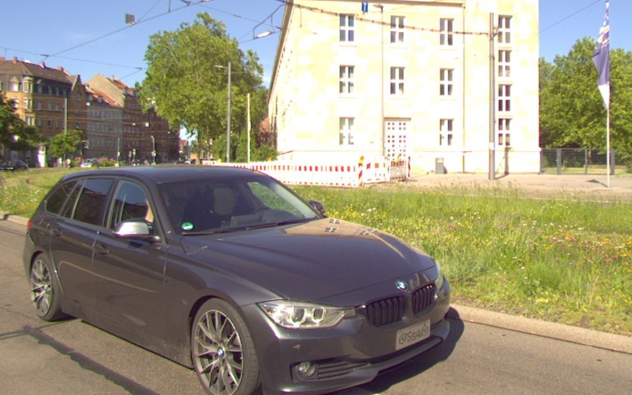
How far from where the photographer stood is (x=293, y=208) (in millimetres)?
5322

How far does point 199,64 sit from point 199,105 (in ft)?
20.2

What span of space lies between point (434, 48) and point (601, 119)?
101ft

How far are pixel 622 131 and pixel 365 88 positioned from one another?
41862 mm

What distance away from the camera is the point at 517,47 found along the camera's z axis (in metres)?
38.8

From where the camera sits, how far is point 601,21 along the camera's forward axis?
68.5ft

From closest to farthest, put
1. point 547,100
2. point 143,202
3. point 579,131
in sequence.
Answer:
point 143,202
point 579,131
point 547,100

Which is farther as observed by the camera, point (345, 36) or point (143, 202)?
point (345, 36)

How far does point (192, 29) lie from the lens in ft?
212

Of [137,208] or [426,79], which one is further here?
[426,79]

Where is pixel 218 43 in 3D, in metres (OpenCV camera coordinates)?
(-10.96, -16.86, 64.45)

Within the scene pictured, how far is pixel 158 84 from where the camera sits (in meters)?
60.1

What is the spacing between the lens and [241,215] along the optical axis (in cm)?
567

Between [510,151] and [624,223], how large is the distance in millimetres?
30231

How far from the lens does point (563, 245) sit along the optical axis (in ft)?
23.8

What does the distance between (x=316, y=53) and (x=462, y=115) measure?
36.6 feet

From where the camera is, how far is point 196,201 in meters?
5.68

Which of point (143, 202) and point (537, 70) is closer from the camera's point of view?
point (143, 202)

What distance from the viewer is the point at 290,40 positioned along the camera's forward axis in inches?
1667

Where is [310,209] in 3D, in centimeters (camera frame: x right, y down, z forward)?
(-4, 10, 520)

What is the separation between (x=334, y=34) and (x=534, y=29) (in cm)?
1407

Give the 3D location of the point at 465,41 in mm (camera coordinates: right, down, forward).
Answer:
(10596, -10668, 39420)

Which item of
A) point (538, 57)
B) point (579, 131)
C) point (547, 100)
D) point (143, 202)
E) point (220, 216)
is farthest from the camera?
point (547, 100)
